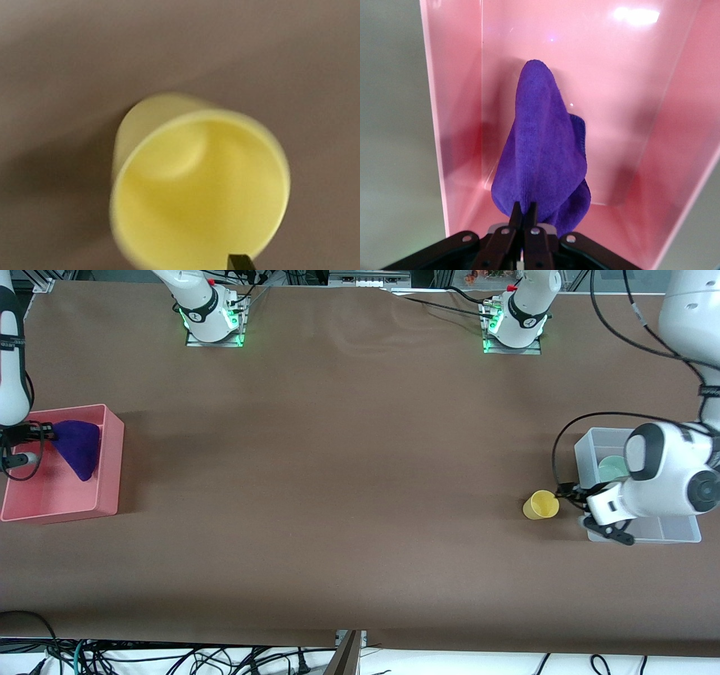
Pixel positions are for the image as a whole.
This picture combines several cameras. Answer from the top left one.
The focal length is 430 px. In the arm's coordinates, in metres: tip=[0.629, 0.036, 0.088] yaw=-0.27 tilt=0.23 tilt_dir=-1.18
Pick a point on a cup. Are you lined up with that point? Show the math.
Cup: at (200, 187)
Where the gripper would land: (97, 165)
Offset right in the picture ≈ 0.057 m
Offset up in the picture ≈ -0.010 m
Picture right, in the arm's axes = (cos(yaw), sin(yaw)) = (cos(-0.27), sin(-0.27)) = (0.964, -0.267)
Picture up, in the arm's axes = (-sin(yaw), cos(yaw)) = (0.267, 0.964)
Move = offset right × picture right + offset up × picture up = 0.057 × (0.964, -0.267) + (-0.010) × (0.267, 0.964) = (0.052, -0.025) m
Goal = tip + move = (0.629, 0.036) + (0.052, -0.025) = (0.681, 0.011) m
Distance to move = √(0.052² + (-0.025)²) = 0.058 m
Lined up (within 0.02 m)? 0.058 ≥ 0.02, so no
